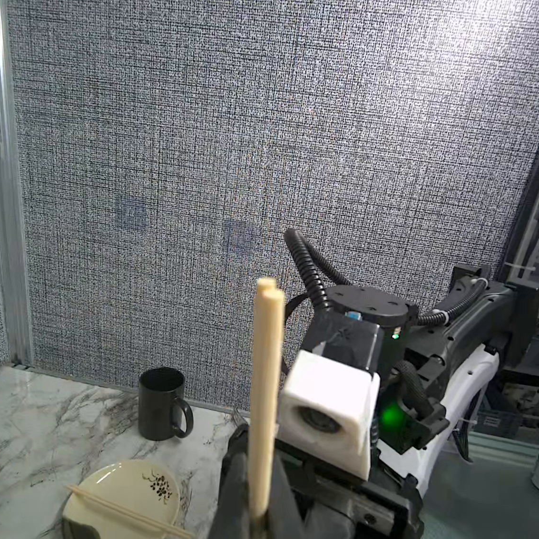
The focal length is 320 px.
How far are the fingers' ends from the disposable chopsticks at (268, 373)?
Right now, the disposable chopsticks at (268, 373) is 46 millimetres from the gripper tips.
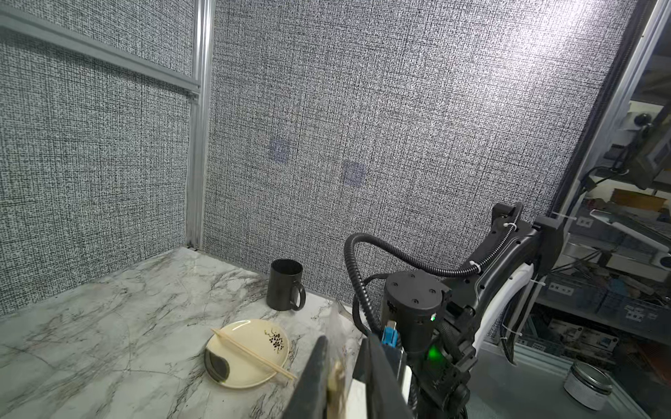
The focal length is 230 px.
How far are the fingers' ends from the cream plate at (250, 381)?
Right now, the cream plate at (250, 381) is 404 millimetres from the gripper tips.
